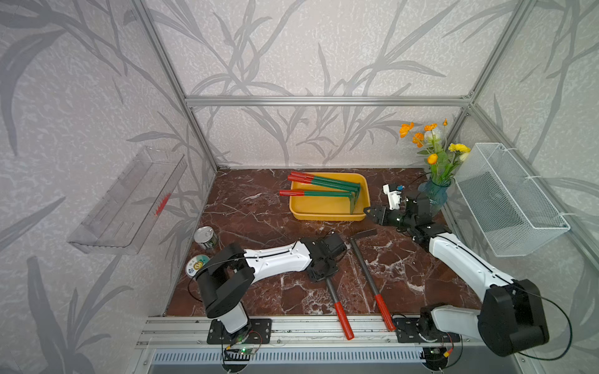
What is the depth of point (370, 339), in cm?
74.1
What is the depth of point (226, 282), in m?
0.443
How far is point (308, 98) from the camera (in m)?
0.963
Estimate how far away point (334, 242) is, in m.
0.678
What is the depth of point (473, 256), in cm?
51.3
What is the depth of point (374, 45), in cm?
82.6
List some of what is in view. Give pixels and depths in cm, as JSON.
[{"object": "blue glass vase", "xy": [435, 190], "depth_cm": 92.9}, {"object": "upright metal tin can", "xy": [205, 236], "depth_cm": 91.5}, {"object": "white wire mesh basket", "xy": [485, 186], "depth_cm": 99.1}, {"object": "orange yellow artificial flowers", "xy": [441, 160], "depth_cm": 89.1}]
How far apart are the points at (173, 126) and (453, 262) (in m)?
1.062
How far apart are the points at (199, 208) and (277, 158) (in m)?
0.462
